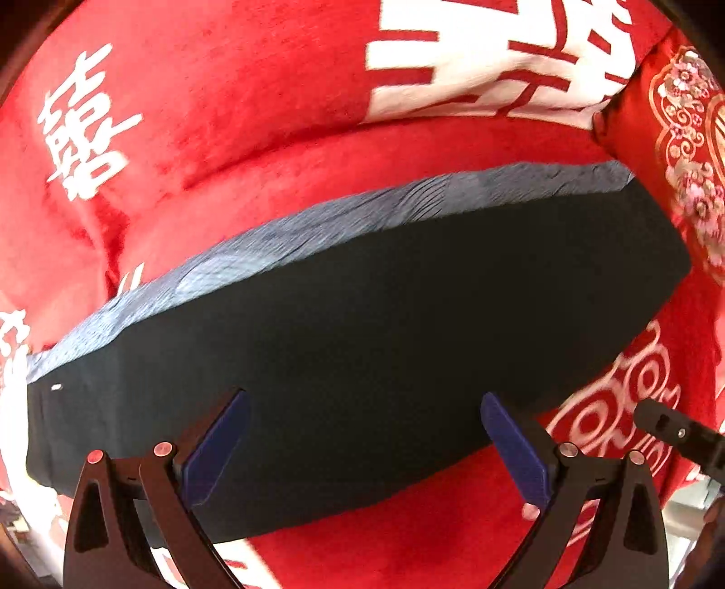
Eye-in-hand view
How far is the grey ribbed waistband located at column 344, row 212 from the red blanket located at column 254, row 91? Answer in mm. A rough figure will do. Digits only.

115

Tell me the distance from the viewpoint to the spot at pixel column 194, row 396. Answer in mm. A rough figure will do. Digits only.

147

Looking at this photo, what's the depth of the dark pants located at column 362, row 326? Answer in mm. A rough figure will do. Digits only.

149

